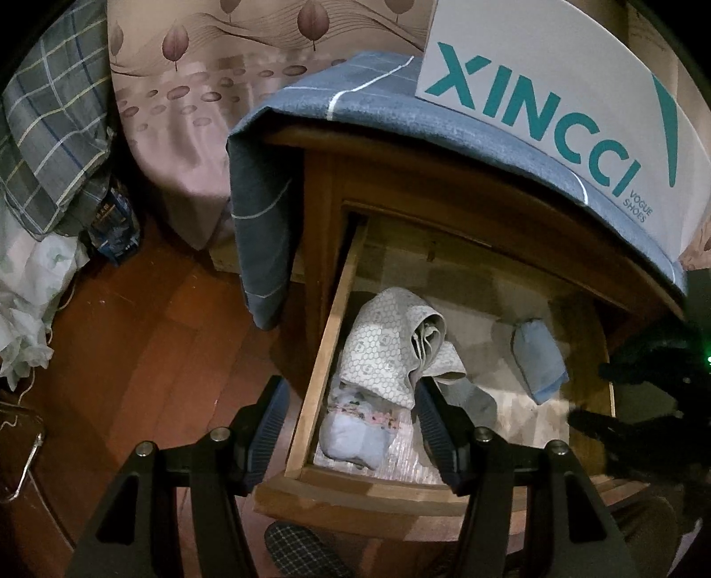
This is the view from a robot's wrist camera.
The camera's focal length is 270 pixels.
**I want to know how far the blue-grey cloth located at [261, 231] is from the camera. I need it in cm.**
About 19.2 cm.

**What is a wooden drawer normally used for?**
Storing clothes and other belongings

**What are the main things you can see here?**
Open drawer, folded cloths, shoe box, draped fabrics, plastic bag, gripper

**What's the camera depth reading for the rolled honeycomb-patterned garment located at [391, 351] in cm?**
About 20.3 cm.

**distance from camera to the leaf-print sheet located at [186, 110] in cm?**
About 34.6 cm.

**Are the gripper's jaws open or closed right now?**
Open

**Distance, the surface at [166, 406] to the leaf-print sheet located at [186, 110] in cm?**
About 57.7 cm.

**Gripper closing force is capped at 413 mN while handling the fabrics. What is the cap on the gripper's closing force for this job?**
The closing force is capped at 413 mN.

